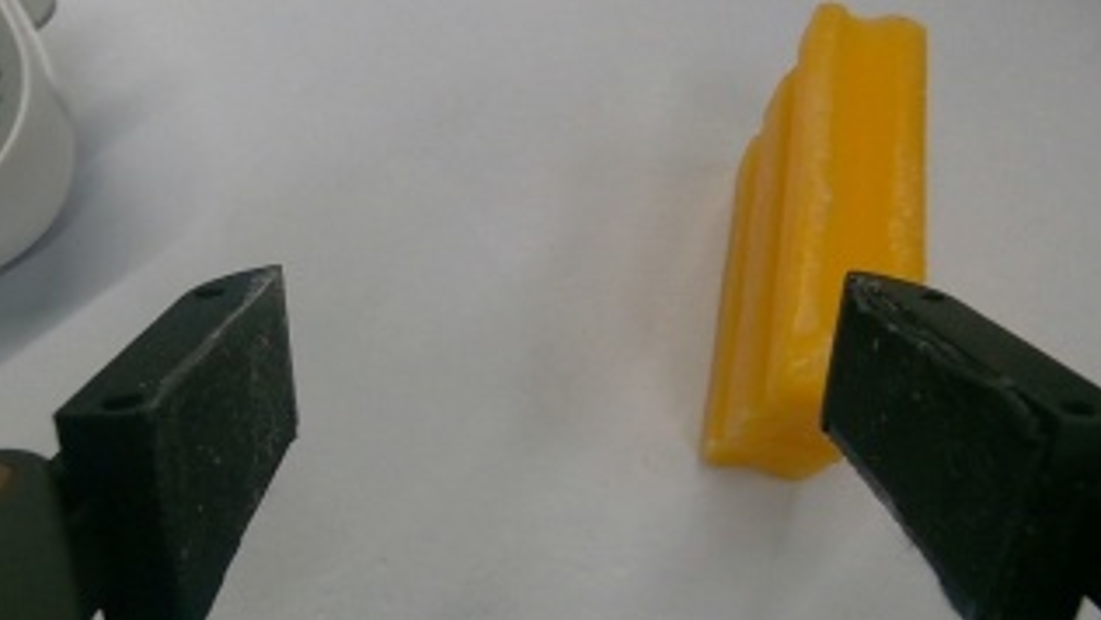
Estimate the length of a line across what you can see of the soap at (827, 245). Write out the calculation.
True size ~ 11.8 cm
Edges: (795, 477), (860, 18)
Apparent size = sqrt((860 - 795)**2 + (477 - 18)**2) = 464 px
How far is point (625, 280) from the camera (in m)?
0.234
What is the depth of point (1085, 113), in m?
0.263
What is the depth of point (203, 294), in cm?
9.7
